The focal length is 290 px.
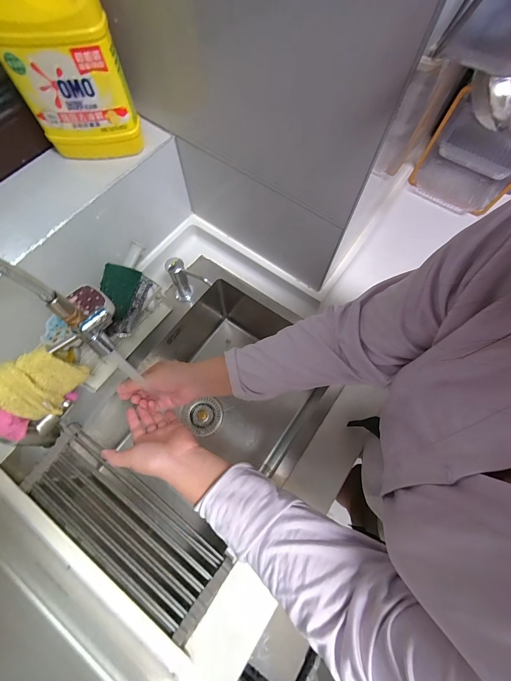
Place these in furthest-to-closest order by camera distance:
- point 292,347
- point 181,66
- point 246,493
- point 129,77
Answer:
1. point 129,77
2. point 181,66
3. point 292,347
4. point 246,493

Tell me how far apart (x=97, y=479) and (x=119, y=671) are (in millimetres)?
261

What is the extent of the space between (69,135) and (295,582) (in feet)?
2.196

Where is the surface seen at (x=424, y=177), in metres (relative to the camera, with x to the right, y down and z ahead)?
(0.459, -0.442, 0.776)

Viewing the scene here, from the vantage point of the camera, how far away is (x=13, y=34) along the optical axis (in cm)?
34.0

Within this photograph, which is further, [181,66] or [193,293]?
[193,293]

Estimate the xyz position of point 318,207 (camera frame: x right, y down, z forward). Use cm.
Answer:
(11.6, -24.6, 53.0)

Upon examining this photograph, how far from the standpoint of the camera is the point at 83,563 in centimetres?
46.5

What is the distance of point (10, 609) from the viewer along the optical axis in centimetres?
40.3

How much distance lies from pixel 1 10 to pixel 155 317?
45.2cm

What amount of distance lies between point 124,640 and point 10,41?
0.820m

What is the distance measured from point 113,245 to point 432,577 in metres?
0.768

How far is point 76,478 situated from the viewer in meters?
0.517

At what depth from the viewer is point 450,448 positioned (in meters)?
0.246

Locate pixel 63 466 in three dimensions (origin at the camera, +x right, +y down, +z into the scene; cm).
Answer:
(-35.0, 23.0, 52.2)

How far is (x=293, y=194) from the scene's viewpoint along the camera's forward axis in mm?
506

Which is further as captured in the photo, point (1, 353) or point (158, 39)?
point (1, 353)

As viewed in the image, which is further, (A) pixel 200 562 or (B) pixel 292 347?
(A) pixel 200 562

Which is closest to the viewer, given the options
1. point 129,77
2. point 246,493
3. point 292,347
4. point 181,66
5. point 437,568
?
point 437,568

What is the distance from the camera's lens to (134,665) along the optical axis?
0.413m

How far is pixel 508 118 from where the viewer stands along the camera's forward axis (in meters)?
0.339

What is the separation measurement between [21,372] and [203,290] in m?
0.392

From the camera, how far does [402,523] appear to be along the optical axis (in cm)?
25.7
